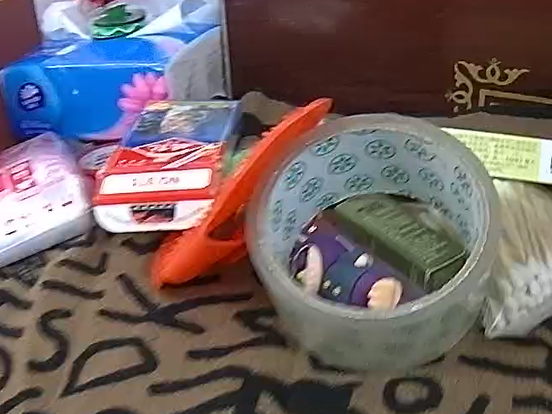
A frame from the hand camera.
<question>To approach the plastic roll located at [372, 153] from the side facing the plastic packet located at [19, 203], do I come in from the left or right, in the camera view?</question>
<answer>left</answer>
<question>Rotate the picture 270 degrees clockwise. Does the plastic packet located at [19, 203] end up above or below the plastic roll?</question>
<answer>below</answer>
